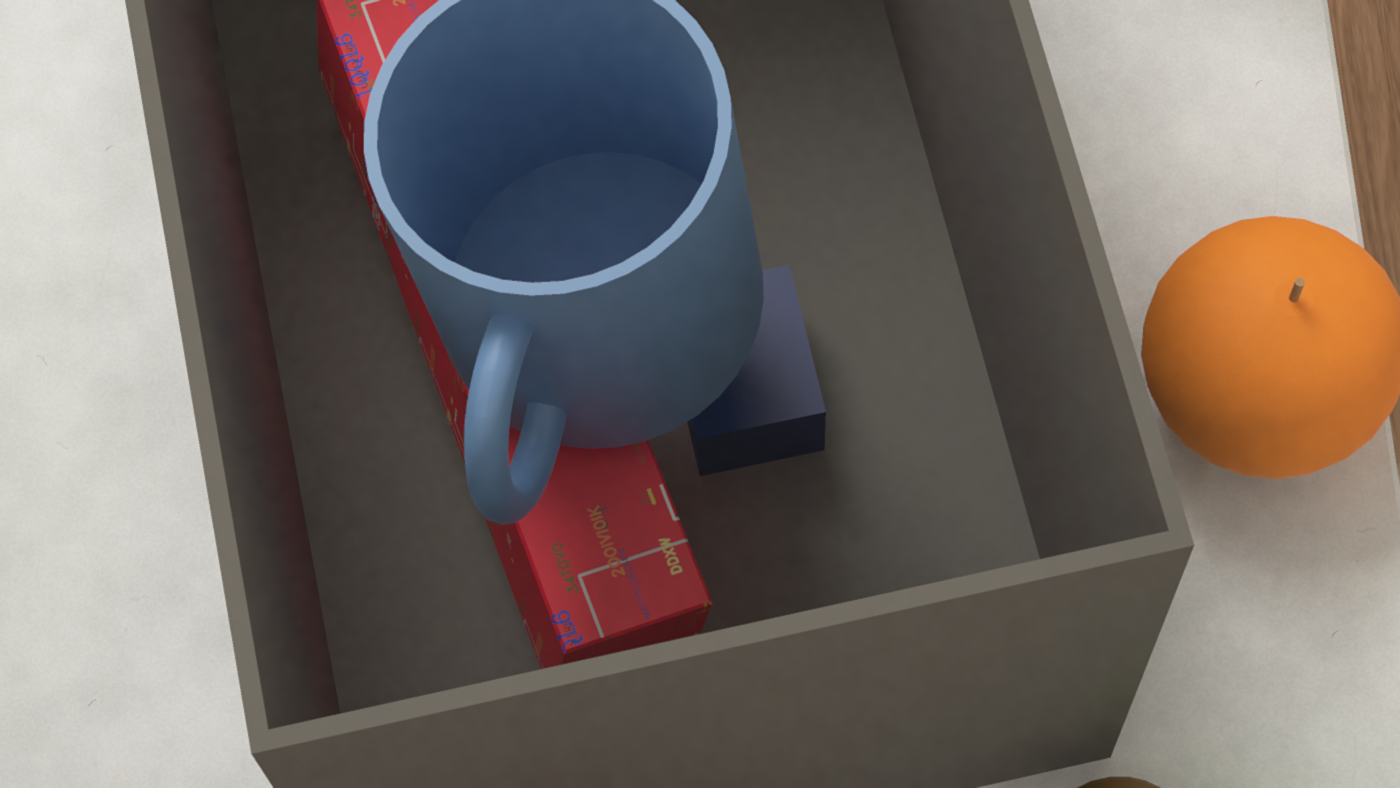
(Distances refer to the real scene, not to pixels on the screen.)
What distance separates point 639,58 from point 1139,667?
187 millimetres

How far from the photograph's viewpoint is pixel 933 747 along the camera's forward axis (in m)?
0.714

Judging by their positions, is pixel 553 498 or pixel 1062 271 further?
pixel 553 498

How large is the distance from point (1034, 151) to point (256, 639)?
8.19 inches

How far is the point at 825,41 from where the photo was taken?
0.844 metres

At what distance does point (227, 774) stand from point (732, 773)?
0.501 ft

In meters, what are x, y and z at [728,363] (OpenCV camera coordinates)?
(0.007, -0.008, 0.716)

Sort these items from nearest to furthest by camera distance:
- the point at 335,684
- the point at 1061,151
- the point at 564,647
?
the point at 1061,151 < the point at 564,647 < the point at 335,684

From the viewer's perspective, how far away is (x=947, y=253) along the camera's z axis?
81.8 cm

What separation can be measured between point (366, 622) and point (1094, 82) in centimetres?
26.0

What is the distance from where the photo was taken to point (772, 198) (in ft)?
2.709

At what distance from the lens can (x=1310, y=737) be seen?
76.6cm

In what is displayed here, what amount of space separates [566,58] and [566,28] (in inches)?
0.59

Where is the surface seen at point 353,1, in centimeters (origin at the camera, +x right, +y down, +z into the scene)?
(-9.2, -10.4, 76.9)

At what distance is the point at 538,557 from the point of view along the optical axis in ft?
2.368

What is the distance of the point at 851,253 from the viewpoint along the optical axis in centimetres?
81.9

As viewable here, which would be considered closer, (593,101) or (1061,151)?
(1061,151)

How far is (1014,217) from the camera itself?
710 millimetres

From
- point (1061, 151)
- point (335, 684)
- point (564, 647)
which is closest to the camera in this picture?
point (1061, 151)

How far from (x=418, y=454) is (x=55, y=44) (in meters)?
0.173

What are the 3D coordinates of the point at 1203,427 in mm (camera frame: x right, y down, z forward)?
(131, 9, 756)

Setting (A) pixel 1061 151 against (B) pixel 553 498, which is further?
(B) pixel 553 498

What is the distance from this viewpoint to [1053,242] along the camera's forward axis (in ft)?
2.189
